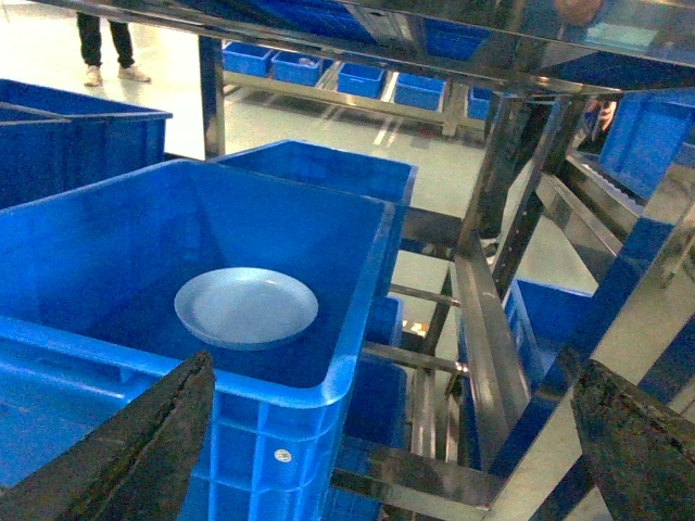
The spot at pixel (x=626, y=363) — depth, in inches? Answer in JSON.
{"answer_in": 10.6}
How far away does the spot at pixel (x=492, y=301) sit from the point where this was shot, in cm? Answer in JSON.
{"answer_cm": 73.1}
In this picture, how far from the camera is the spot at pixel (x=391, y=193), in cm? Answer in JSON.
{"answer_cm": 106.3}
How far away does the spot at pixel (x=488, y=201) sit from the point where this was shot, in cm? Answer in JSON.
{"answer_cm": 99.5}
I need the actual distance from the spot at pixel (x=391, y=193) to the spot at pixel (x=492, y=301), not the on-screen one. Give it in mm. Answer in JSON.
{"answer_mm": 432}
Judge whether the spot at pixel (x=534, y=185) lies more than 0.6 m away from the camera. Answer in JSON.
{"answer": true}
